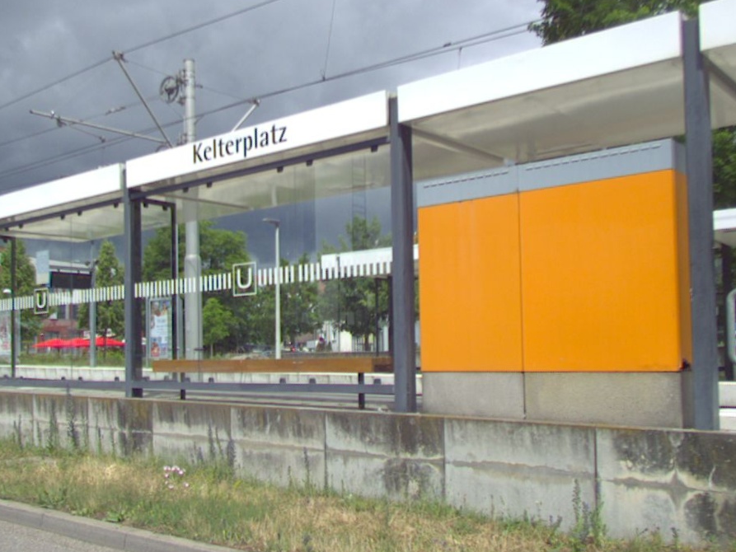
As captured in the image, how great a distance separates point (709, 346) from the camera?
5.74 meters

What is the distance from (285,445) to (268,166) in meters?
2.63

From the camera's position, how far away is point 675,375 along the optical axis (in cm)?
584

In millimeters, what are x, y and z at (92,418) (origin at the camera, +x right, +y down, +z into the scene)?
(-3229, 1619, 9244)

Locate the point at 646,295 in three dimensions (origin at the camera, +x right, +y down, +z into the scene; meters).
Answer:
(1.90, 0.14, 6.02)

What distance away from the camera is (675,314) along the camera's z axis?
5.88 metres

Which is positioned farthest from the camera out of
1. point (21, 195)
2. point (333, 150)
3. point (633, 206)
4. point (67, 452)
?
point (21, 195)

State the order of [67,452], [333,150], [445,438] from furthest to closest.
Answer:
[67,452] > [333,150] > [445,438]

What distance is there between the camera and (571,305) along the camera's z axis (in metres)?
6.33

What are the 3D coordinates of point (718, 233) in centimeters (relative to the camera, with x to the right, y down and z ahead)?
(223, -26, 570)

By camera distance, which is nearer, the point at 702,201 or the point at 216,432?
the point at 702,201

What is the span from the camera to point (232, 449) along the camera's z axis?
7.84 meters

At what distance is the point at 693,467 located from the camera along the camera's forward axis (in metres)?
5.55

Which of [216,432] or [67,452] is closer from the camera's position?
[216,432]

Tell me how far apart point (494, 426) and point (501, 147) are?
2.91 metres

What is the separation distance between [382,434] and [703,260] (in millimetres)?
2763

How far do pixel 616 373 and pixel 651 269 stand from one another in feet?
2.44

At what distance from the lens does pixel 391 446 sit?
6.89 metres

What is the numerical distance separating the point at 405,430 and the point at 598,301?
182cm

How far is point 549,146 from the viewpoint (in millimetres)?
8223

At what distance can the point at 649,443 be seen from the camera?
5704 millimetres

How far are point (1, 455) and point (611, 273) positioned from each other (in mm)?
7312

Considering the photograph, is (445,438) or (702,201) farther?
(445,438)
